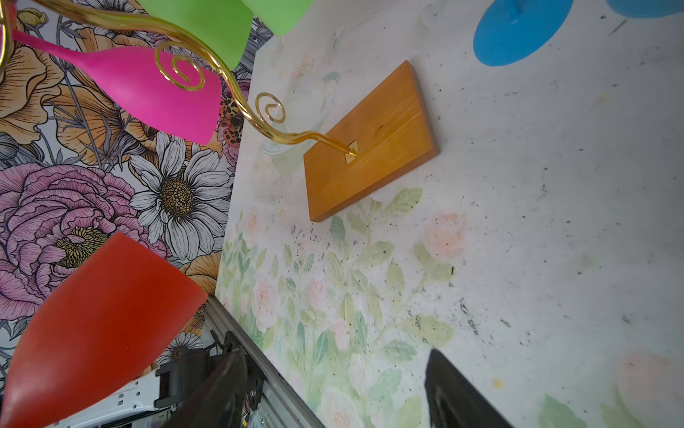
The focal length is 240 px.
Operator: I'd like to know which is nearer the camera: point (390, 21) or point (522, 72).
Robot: point (522, 72)
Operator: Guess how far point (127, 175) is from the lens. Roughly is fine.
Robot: 0.61 meters
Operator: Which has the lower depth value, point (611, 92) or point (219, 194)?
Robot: point (611, 92)
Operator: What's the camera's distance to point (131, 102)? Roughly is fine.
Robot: 0.23 meters
